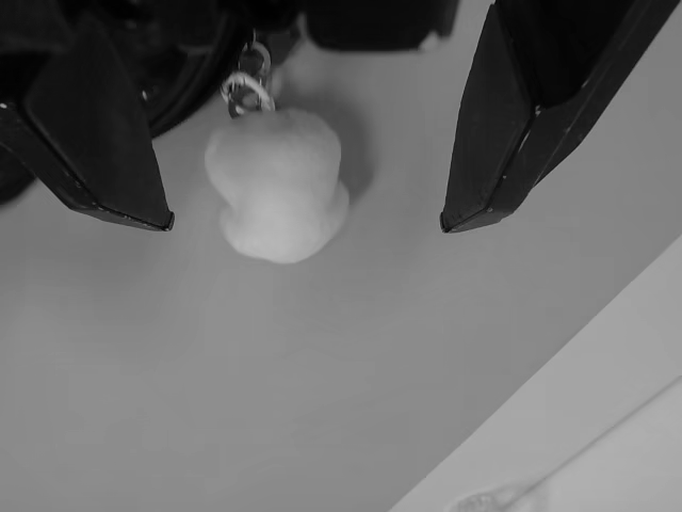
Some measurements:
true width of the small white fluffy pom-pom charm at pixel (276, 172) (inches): 1.9
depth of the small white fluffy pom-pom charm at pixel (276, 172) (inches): 6.2
